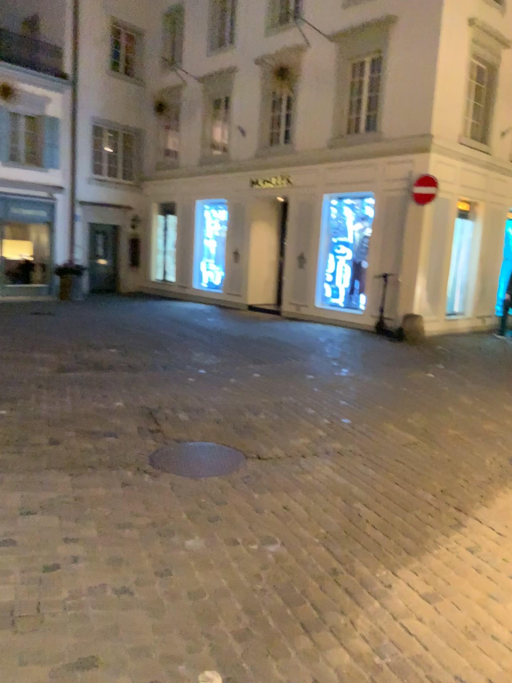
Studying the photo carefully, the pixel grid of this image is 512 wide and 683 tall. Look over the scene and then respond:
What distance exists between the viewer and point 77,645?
2168 mm

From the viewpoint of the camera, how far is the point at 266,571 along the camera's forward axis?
108 inches

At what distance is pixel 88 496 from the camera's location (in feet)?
11.5

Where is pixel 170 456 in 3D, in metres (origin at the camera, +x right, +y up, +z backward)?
(-0.64, -0.92, -4.32)

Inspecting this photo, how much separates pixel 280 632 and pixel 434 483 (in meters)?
2.03

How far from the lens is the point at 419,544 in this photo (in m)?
3.09

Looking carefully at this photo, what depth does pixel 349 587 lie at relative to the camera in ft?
8.68

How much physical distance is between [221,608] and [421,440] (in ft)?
9.54

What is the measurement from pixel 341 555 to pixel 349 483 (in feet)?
3.37

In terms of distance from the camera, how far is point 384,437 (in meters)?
4.93

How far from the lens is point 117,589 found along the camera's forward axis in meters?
2.53

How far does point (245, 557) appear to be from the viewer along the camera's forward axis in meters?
2.86

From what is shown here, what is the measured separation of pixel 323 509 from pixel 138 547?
1.16m

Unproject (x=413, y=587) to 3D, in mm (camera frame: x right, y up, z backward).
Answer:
(739, -1181, -2670)

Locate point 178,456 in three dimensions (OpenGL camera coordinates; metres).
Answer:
(-0.58, -0.93, -4.34)

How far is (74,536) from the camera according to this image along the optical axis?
299 cm
